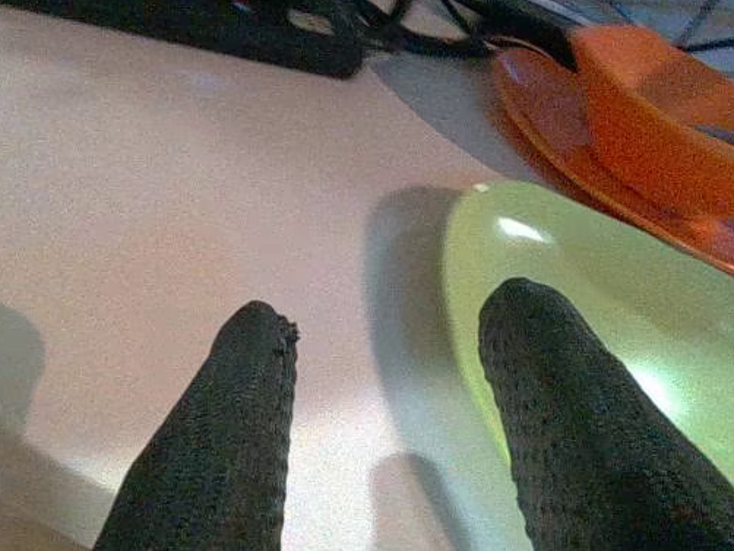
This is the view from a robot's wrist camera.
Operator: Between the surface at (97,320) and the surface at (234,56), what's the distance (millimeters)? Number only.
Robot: 192
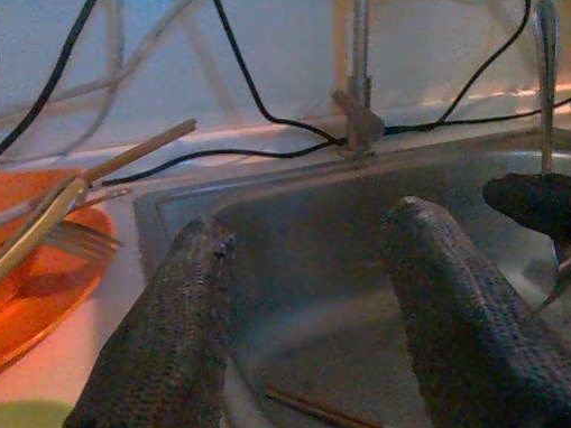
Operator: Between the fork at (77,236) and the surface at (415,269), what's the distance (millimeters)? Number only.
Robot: 216
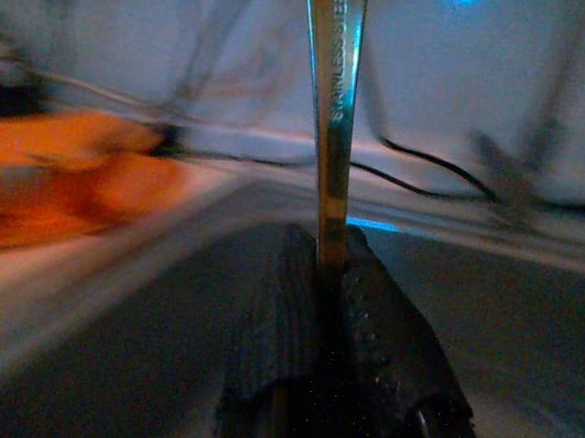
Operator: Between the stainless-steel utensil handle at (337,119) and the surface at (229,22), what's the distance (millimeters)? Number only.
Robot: 390
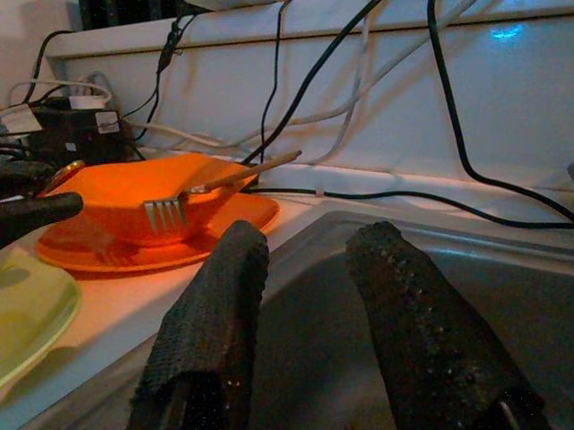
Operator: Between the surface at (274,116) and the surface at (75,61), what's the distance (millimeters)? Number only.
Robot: 456
